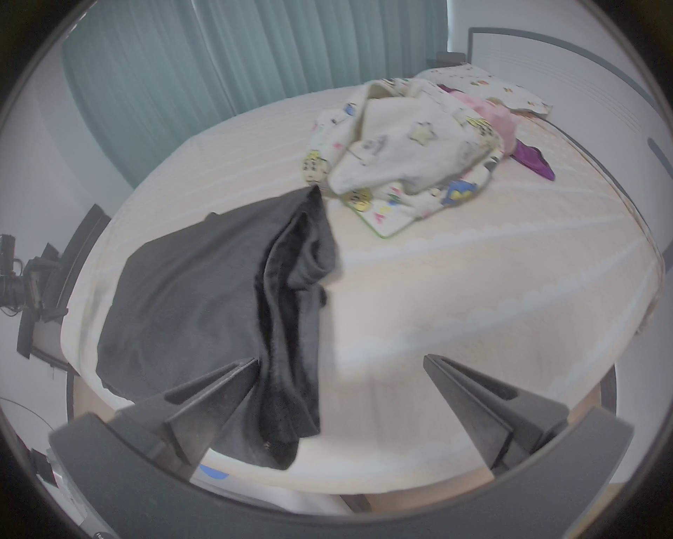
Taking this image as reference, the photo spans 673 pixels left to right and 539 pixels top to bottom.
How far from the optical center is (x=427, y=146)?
123 millimetres

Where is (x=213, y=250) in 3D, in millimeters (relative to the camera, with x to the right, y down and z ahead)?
(-120, -19, 157)

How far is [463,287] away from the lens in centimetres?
12.2

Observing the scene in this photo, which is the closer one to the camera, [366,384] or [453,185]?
[366,384]

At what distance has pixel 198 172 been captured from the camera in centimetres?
35.6

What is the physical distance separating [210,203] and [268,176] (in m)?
0.107

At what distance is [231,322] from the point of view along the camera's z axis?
0.114 m

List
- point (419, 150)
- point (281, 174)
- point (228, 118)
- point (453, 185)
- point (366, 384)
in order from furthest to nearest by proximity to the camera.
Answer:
point (228, 118) > point (281, 174) > point (453, 185) > point (419, 150) > point (366, 384)

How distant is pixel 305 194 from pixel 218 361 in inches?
6.24

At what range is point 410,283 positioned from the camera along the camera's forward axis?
133mm

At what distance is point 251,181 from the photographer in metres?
0.258

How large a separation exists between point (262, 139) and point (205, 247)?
377 millimetres

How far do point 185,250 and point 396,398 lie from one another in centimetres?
23.5

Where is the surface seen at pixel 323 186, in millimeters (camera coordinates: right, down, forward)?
(-13, -88, 181)

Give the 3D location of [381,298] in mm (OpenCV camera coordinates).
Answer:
(34, 21, 130)

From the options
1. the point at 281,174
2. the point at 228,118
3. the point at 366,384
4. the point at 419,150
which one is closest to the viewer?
the point at 366,384

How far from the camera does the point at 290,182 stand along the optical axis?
0.761 ft

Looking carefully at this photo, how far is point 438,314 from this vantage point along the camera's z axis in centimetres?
11.6

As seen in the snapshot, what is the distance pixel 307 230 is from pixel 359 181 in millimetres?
64

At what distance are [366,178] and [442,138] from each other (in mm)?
76

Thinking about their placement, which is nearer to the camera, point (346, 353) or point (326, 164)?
point (346, 353)

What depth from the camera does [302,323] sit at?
0.380ft

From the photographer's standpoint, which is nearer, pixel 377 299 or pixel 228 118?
pixel 377 299
